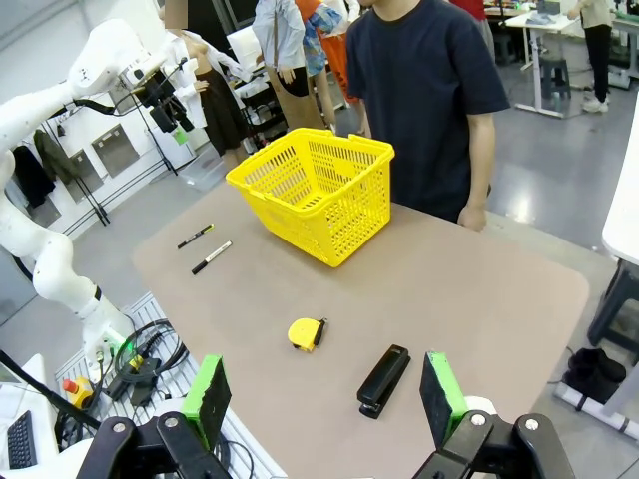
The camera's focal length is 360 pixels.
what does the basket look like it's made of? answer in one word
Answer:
plastic
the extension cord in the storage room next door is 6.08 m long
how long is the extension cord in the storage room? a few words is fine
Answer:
6.08 m
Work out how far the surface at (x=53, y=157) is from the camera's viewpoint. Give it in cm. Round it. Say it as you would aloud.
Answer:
three hundred thirty-three centimetres
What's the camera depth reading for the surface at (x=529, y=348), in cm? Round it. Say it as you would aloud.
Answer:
fifty centimetres
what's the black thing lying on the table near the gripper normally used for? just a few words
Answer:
stapling papers together
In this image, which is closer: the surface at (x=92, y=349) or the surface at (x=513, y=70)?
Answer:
the surface at (x=92, y=349)
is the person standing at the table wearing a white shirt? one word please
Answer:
no
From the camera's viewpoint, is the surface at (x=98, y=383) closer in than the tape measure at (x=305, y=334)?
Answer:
nope
